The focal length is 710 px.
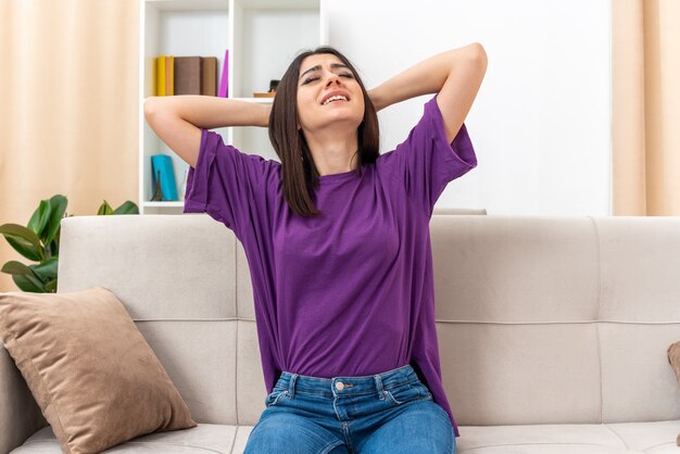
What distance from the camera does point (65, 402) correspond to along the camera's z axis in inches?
59.5

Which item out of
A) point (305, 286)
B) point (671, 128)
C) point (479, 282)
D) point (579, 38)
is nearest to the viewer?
point (305, 286)

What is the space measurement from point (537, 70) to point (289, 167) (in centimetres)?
199

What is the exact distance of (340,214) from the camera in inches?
61.6

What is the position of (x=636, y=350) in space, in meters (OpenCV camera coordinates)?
(0.76, 0.31, 1.82)

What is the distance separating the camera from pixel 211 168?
5.32 ft

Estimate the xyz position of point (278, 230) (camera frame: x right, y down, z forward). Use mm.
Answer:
(-135, 8, 1573)

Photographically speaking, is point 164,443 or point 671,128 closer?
point 164,443

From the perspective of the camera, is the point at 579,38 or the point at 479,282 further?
the point at 579,38

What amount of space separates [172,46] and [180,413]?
2133 millimetres

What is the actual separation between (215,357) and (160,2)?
2.00m

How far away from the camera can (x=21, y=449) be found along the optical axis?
154 cm

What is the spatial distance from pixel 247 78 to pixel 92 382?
205cm

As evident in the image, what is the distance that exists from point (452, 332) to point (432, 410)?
0.40 metres

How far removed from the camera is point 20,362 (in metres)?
1.53

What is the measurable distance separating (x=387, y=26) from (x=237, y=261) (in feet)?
5.90

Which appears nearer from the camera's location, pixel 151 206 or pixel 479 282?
pixel 479 282

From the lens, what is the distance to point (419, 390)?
149 cm

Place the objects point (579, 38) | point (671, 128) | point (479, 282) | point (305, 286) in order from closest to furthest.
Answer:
point (305, 286) < point (479, 282) < point (671, 128) < point (579, 38)

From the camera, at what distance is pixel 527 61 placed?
3.24m

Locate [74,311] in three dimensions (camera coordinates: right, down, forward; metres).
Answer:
(-0.61, 0.19, 1.63)

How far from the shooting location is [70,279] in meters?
1.86

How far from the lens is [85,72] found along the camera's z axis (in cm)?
334
